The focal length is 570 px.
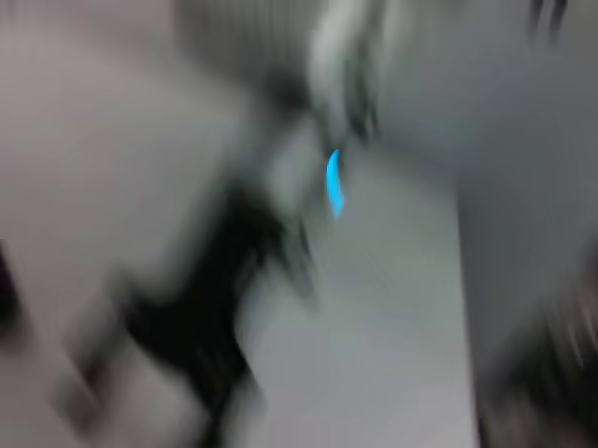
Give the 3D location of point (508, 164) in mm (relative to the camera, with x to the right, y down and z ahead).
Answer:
(270, -79, 717)

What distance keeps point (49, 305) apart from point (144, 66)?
0.359m

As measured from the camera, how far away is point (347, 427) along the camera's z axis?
1.612ft

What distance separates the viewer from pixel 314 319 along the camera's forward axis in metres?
0.568

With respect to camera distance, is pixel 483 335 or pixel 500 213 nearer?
pixel 500 213

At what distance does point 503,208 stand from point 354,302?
0.912ft

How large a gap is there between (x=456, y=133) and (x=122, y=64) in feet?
1.407

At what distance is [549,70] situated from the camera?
0.643m

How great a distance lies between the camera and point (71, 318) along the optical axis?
1.610ft

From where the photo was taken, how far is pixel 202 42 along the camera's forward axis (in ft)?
2.289

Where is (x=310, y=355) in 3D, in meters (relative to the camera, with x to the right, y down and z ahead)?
(0.017, 0.120, 0.535)

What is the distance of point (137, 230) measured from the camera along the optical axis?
0.586 meters

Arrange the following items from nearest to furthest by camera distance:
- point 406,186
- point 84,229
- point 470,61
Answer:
point 84,229 → point 470,61 → point 406,186

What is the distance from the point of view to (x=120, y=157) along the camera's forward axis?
0.660 metres

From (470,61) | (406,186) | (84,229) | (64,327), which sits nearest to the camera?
(64,327)

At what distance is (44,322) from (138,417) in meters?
0.116

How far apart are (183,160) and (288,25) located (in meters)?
0.201

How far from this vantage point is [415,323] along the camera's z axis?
1.987 feet

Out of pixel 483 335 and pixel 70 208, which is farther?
pixel 483 335

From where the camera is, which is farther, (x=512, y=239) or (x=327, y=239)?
(x=512, y=239)

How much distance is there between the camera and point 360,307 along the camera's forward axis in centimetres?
59.8

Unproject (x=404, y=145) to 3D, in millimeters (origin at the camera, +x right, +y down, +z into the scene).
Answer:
(143, -107, 732)

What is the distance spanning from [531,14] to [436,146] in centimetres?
18.1
